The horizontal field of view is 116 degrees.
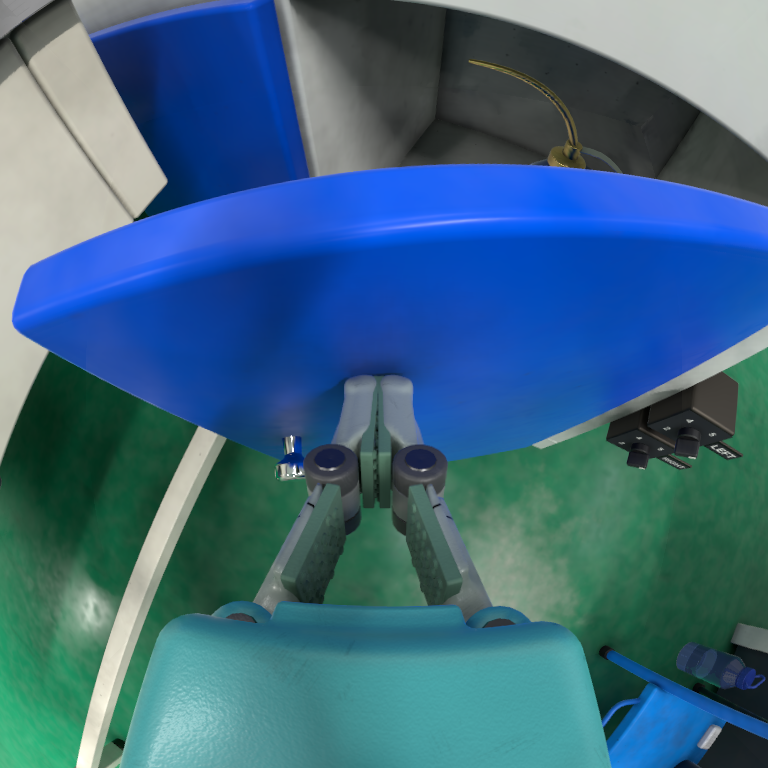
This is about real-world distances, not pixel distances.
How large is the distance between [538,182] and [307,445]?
241 mm

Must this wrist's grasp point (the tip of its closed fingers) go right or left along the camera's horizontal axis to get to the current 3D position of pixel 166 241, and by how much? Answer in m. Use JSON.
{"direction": "left", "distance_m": 0.044}

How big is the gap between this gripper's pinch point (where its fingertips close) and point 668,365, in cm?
20.9

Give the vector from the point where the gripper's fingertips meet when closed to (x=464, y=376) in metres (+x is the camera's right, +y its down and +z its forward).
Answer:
(0.037, -0.017, 0.027)

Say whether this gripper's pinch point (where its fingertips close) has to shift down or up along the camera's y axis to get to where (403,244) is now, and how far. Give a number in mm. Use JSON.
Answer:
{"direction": "up", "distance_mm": 41}

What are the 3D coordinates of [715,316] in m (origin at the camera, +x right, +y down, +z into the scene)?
(0.156, -0.032, 0.128)

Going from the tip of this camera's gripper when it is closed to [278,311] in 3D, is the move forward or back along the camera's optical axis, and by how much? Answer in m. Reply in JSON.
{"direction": "back", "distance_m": 0.047}

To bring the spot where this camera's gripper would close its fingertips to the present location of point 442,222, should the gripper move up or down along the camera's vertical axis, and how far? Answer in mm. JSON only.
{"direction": "up", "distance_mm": 45}

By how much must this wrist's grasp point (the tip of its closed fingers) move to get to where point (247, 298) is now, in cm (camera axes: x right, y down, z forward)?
(-2.9, -3.3, -5.5)

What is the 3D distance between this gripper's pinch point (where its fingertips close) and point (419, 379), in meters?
0.032

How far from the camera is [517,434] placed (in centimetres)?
41.2

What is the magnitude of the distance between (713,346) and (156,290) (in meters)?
0.283

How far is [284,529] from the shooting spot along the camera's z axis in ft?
2.320

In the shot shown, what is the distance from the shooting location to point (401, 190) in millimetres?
70

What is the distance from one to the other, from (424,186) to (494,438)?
0.372 meters

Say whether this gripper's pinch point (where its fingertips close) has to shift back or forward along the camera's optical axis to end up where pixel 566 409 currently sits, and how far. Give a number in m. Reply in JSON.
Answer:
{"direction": "forward", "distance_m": 0.165}

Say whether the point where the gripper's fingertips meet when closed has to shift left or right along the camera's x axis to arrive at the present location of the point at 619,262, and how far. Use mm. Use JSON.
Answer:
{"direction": "right", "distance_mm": 64}

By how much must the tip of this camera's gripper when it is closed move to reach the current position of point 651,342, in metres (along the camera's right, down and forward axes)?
(0.133, -0.034, 0.018)

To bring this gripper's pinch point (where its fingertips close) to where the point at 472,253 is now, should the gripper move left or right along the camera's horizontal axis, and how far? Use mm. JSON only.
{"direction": "right", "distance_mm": 21}

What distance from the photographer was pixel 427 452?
10.2cm
